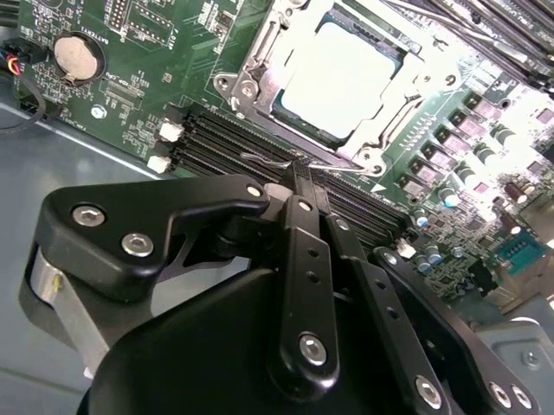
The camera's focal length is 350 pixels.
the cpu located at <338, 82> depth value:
0.159 meters
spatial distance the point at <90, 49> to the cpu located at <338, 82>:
0.117 meters
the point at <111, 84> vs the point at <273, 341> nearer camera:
The point at <273, 341>
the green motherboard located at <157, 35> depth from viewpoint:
0.159 meters
